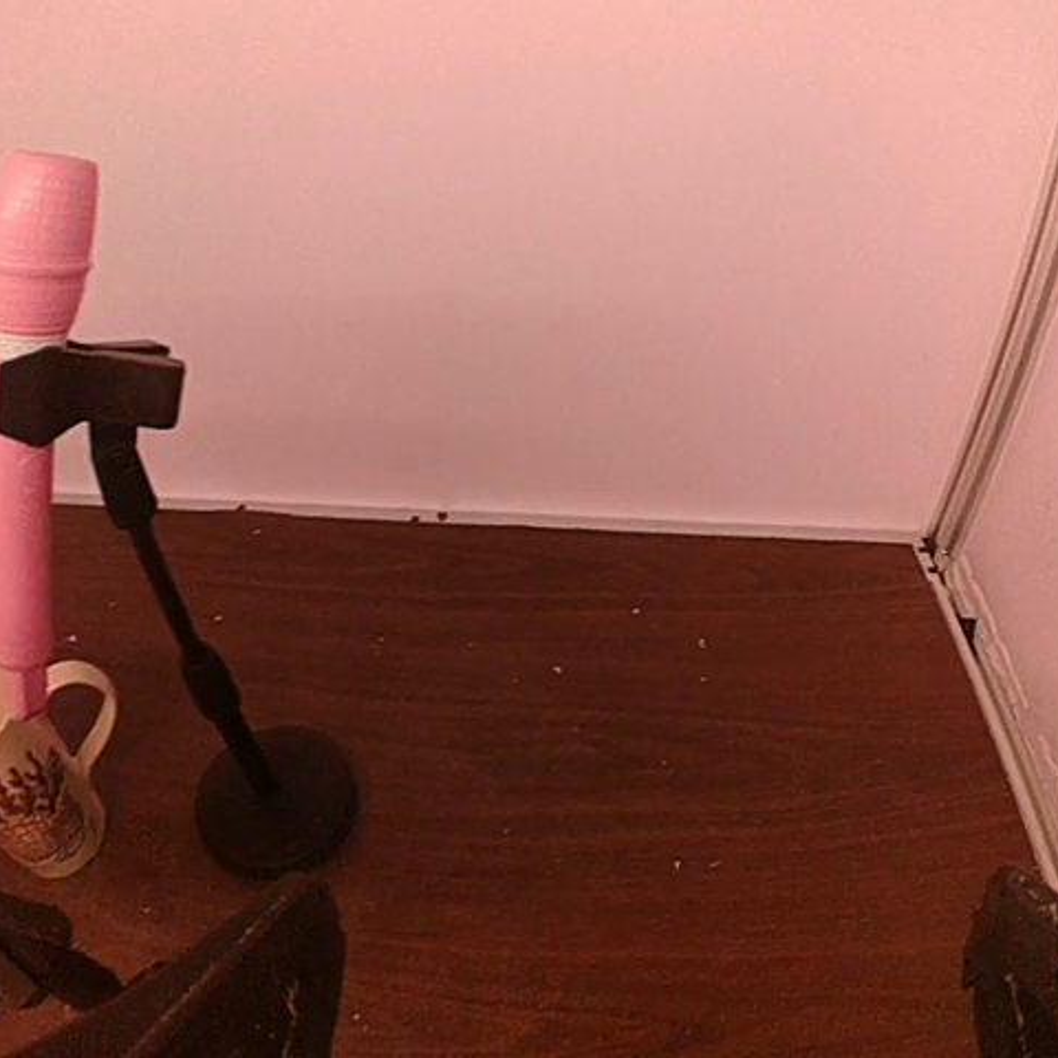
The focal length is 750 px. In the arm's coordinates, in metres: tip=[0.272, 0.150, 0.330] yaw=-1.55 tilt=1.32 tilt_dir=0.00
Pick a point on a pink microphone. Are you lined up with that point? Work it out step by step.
Pink microphone: at (40, 214)
Spot straight below the gripper: below the image
Offset right in the image ≈ -0.197 m
Offset up in the image ≈ 0.157 m
Image right, in the arm's axes = (cos(yaw), sin(yaw)) = (cos(-1.55), sin(-1.55)) = (0.021, -1.000)
Image up, in the arm's axes = (-sin(yaw), cos(yaw)) = (1.000, 0.021)
Move = offset right × image right + offset up × image up = -0.197 × (0.021, -1.000) + 0.157 × (1.000, 0.021) = (0.153, 0.200) m
New position = tip + move = (0.272, 0.150) + (0.153, 0.200) = (0.425, 0.350) m
Distance to move = √(0.153² + 0.200²) = 0.252 m
Lined up (within 0.02 m)? 0.252 ≥ 0.02, so no
